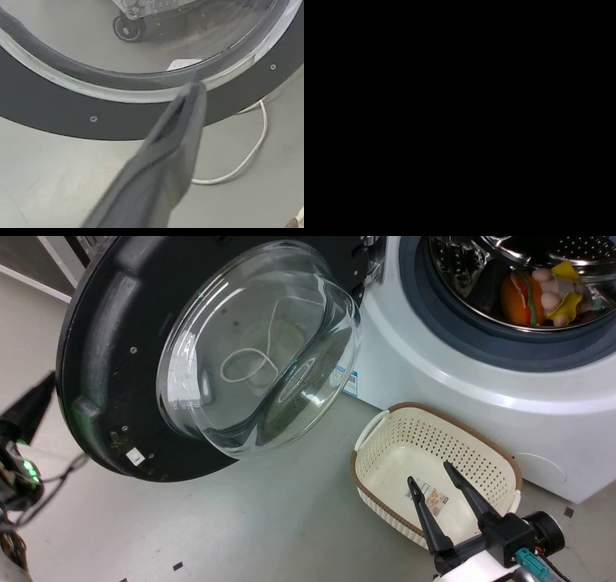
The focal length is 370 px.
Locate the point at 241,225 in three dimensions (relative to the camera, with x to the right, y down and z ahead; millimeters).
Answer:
(146, 189, 623)

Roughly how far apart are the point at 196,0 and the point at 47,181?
600 mm

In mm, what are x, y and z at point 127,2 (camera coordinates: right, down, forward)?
(-21, -97, 331)

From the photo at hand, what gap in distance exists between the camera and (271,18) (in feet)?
1.037

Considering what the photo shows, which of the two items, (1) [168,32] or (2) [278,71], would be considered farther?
(2) [278,71]

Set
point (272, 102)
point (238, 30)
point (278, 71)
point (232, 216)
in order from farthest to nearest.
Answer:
point (272, 102) → point (232, 216) → point (278, 71) → point (238, 30)

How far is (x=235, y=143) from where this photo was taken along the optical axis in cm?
77.1

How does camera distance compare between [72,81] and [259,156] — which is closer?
[72,81]

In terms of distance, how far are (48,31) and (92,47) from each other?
3.7 centimetres

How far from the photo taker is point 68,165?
85.4 cm

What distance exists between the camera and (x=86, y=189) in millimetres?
787

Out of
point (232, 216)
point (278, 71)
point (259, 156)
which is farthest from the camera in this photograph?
point (259, 156)

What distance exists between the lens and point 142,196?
8.0 cm

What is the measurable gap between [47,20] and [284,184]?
0.495 metres

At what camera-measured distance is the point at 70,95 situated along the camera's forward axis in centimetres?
41.4

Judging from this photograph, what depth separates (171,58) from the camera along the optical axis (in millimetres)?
357

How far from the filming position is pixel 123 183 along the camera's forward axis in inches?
3.29

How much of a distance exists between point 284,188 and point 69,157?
460 mm

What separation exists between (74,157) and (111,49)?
548mm

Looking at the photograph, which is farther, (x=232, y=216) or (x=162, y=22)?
(x=232, y=216)

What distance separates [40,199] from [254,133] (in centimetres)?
42.8

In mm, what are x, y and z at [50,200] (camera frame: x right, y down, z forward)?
(-178, 158, 787)

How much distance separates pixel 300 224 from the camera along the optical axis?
16.92 inches
